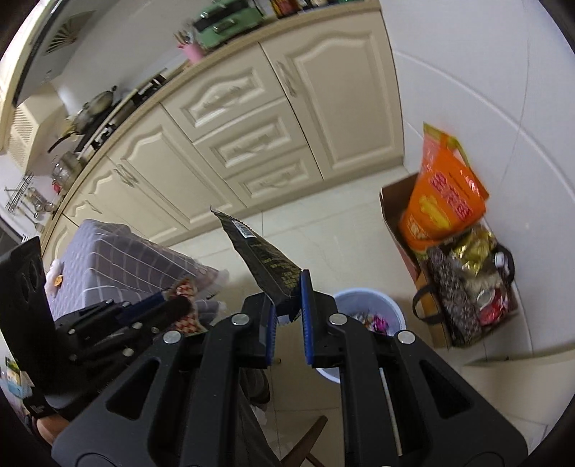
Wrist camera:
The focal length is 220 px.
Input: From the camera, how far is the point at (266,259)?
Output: Approximately 4.6 inches.
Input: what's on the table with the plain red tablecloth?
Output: the tablecloth is actually grey and checked
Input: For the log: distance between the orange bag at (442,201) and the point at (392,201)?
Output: Estimated: 9.9 inches.
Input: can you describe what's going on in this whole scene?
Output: a black gripper is holding a thin, dark, pointed item above a pale tiled kitchen floor. there's a round white and blue container on the floor, with bags and a bright orange plastic bag by the white wall on the right. cream cabinets with drawers run along the other side, with pots on the stove and a table with a checked cloth on the left.
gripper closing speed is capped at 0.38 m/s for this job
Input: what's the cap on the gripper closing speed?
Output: 0.38 m/s
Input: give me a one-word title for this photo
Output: kitchen
